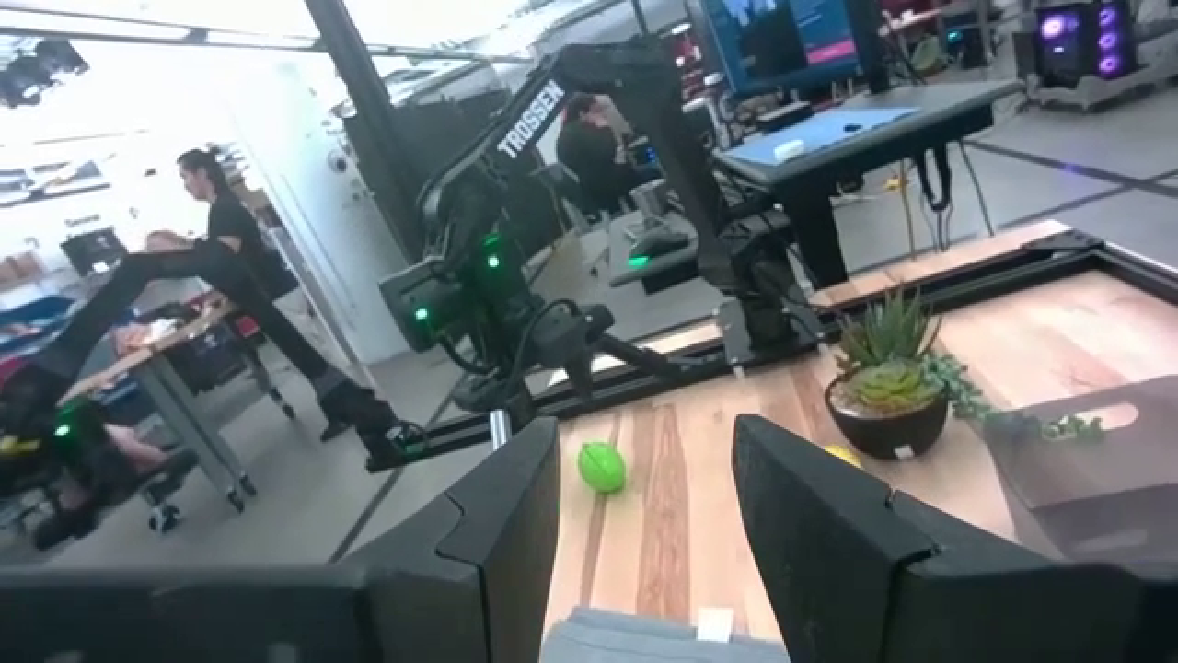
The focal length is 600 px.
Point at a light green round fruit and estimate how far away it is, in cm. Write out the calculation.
Location: (599, 459)
Endpoints: (601, 442), (601, 492)
Size in pixels = 492 − 442 = 50 px
Physical size ≈ 5.2 cm
Depth = focal length × physical size ÷ size in pixels = 600 × 5.2 ÷ 50 = 62.4 cm
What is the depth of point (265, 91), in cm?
376.5
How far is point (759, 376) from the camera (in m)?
0.750
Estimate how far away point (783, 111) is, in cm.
150.1
